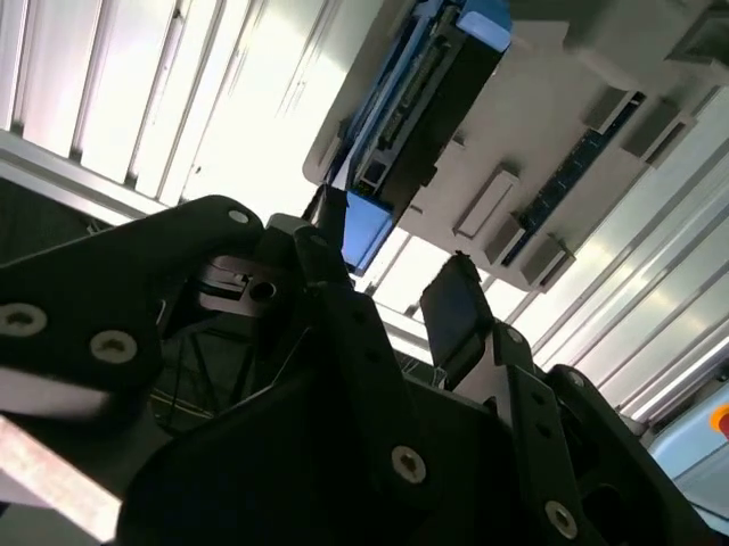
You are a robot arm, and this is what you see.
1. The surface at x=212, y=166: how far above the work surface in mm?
0 mm
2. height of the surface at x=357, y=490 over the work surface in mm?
278 mm
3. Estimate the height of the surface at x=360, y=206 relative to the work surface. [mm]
159 mm
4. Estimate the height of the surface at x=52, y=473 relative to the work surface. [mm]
280 mm
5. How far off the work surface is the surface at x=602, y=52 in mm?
146 mm
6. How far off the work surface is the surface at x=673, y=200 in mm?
0 mm
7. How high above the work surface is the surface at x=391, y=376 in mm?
257 mm
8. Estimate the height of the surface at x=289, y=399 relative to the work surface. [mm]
261 mm
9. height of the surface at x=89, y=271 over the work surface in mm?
254 mm
